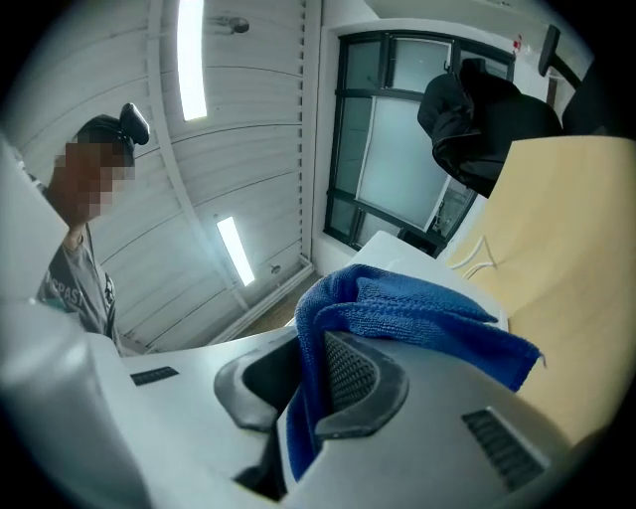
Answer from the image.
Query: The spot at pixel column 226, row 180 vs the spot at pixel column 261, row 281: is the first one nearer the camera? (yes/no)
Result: yes
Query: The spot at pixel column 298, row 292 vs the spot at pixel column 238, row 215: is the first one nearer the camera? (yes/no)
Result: no
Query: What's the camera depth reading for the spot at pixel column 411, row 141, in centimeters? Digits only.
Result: 154
